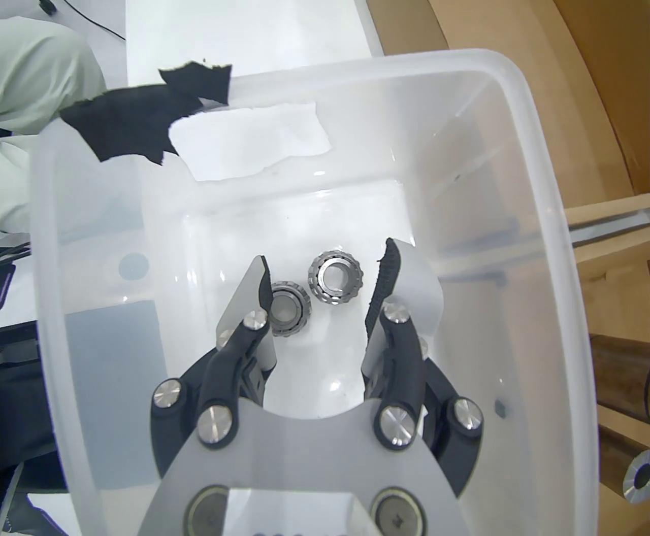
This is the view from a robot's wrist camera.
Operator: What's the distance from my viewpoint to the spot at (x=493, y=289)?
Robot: Approximately 11.4cm
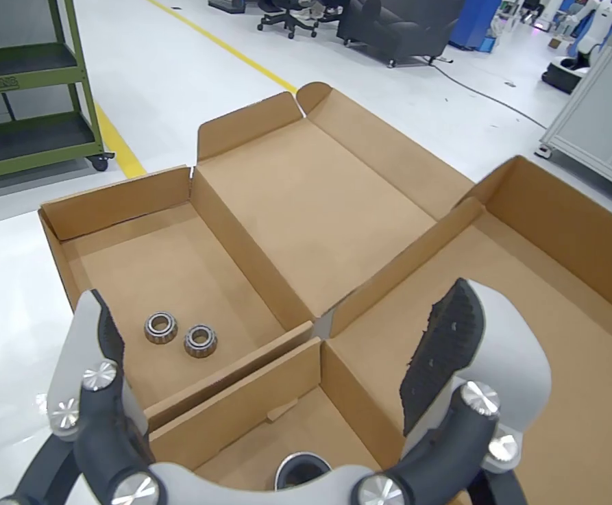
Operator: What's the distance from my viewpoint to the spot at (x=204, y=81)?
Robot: Approximately 224.8cm
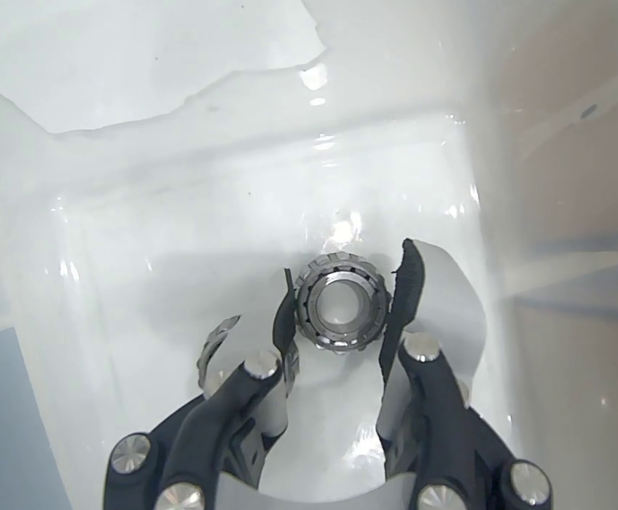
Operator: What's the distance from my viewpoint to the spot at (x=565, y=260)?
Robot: Approximately 10.3cm
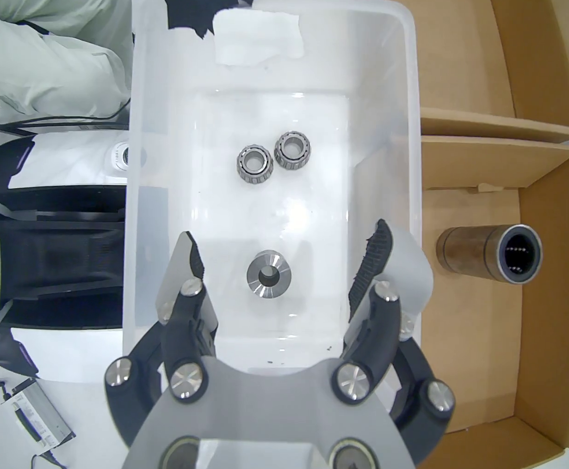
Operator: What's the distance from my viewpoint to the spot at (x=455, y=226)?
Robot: Approximately 24.3cm
